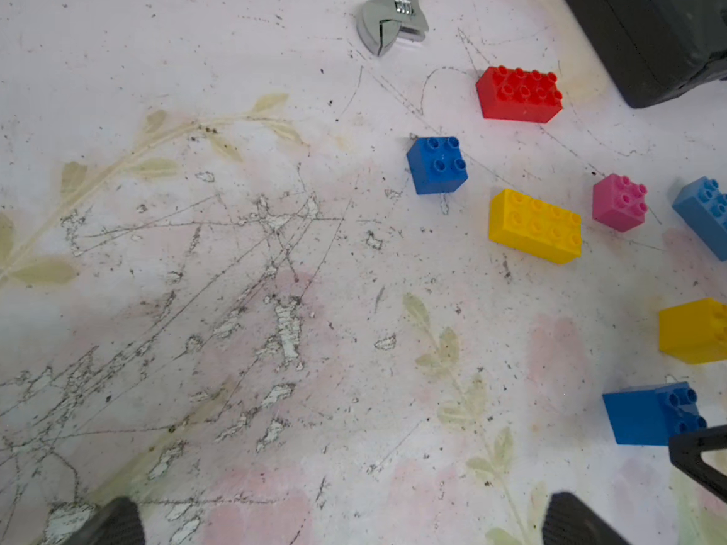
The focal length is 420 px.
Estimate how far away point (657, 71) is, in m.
0.37
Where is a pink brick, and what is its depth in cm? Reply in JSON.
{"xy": [618, 205], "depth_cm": 33.0}
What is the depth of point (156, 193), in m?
0.25
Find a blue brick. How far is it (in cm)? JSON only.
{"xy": [706, 207], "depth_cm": 36.2}
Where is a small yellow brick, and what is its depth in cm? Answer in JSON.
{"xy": [534, 226], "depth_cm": 29.5}
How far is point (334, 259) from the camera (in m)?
0.27
